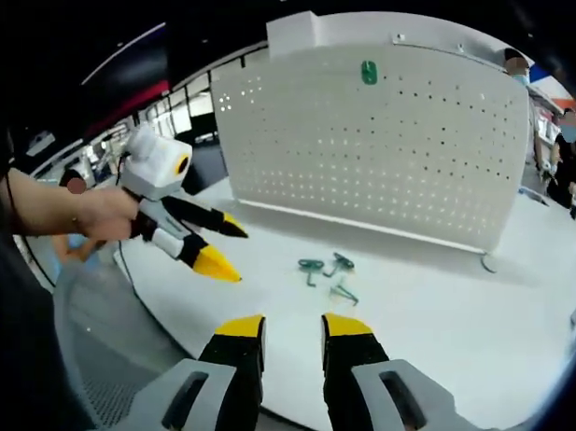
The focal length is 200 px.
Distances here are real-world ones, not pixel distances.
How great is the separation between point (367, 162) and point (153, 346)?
49.4 centimetres

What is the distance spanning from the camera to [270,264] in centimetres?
35.0

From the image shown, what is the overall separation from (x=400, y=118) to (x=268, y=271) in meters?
0.35

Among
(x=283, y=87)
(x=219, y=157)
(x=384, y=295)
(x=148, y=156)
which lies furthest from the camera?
(x=219, y=157)

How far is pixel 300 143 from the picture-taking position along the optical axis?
39.2cm

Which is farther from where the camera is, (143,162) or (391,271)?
(391,271)

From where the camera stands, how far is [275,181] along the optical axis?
1.569 feet

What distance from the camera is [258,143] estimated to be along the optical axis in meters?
0.45

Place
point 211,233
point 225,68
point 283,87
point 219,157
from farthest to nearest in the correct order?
point 225,68, point 219,157, point 211,233, point 283,87

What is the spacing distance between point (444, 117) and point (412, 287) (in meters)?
0.29

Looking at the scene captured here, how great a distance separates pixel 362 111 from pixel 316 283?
0.30m

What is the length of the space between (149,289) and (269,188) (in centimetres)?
37.2

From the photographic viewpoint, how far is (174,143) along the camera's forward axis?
0.580ft

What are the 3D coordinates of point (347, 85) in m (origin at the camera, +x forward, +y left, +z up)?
(0.281, -0.102, 0.230)

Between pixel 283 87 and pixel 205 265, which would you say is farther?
pixel 283 87

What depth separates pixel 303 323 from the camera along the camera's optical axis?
9.43 inches

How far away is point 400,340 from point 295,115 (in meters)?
0.42

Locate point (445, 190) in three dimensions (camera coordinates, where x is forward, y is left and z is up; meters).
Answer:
(0.275, -0.286, 0.049)

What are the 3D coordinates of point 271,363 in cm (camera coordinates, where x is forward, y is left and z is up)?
(19.3, 2.2, -18.1)

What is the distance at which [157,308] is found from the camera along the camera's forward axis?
27.1 centimetres

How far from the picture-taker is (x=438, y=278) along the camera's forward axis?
0.25 meters

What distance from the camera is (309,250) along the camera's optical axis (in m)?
0.37

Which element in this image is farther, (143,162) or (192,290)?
(192,290)
